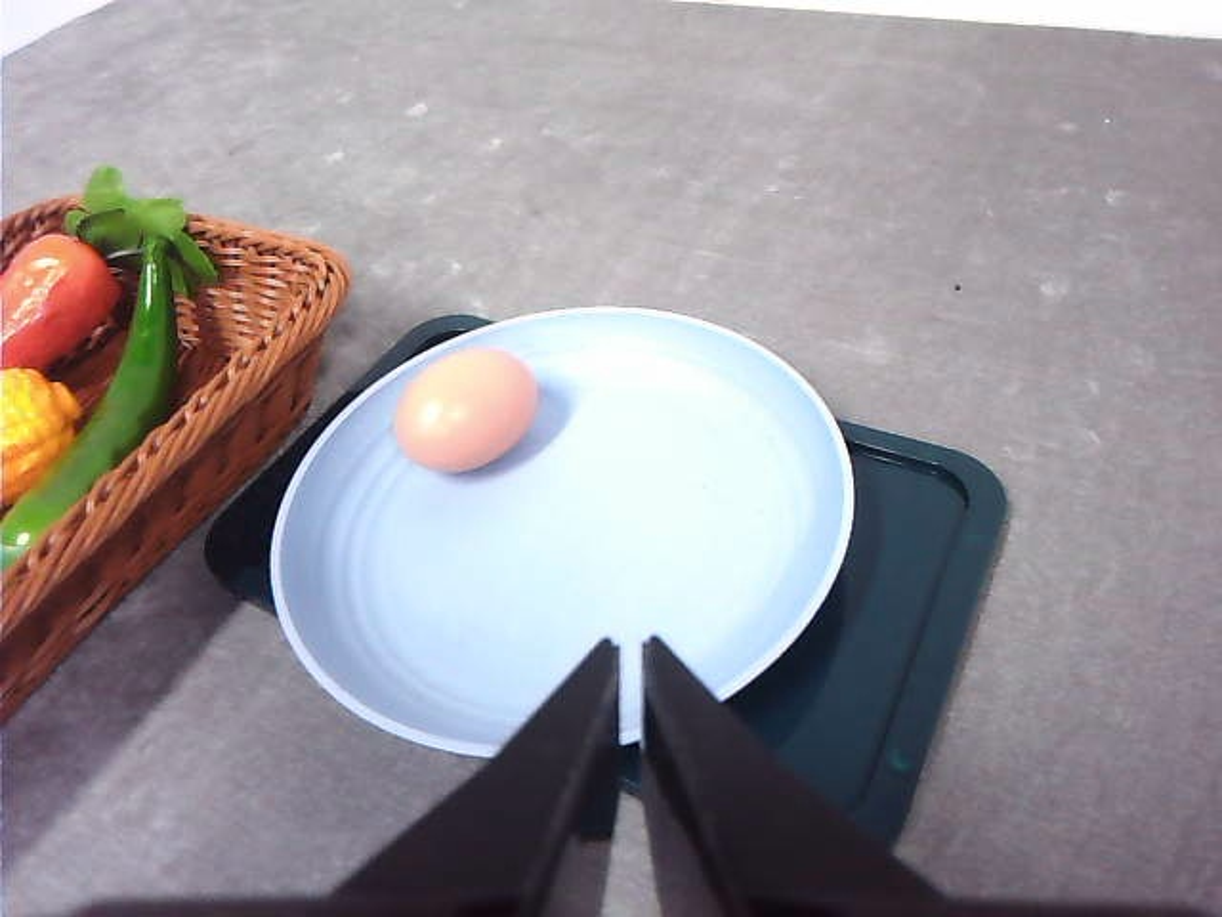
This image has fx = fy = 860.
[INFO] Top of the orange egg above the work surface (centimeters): 5
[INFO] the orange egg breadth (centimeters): 5
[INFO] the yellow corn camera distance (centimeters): 33
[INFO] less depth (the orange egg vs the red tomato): orange egg
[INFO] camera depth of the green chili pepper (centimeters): 35
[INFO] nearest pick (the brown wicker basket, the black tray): black tray
